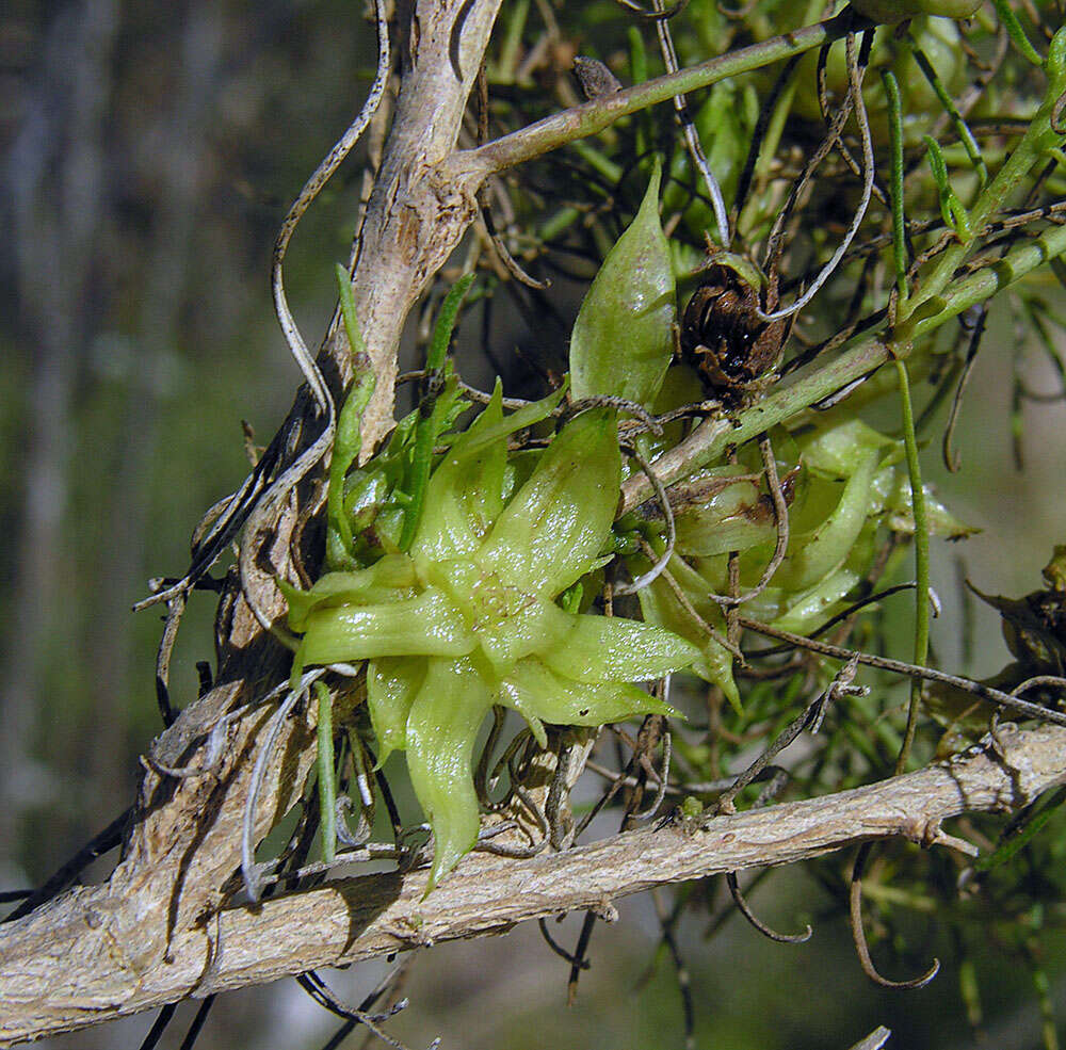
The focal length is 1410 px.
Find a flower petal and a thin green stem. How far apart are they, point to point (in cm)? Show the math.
Flower petal: pixel (448, 756), depth ~ 8.2 cm
Thin green stem: pixel (918, 563), depth ~ 8.9 cm
Gap in the image plane ~ 3.1 cm
Depth gap = 8.9 - 8.2 = 0.7 cm
Distance = sqrt(gap in the image plane**2 + depth gap**2) = sqrt(3.1**2 + 0.7**2) = 3.2 cm
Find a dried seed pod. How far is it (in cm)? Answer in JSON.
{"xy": [729, 336], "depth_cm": 8.8}
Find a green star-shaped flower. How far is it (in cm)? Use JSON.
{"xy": [488, 613], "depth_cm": 8.3}
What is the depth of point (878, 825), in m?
0.09
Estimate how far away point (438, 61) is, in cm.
8.8
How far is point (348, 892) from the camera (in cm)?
8.6
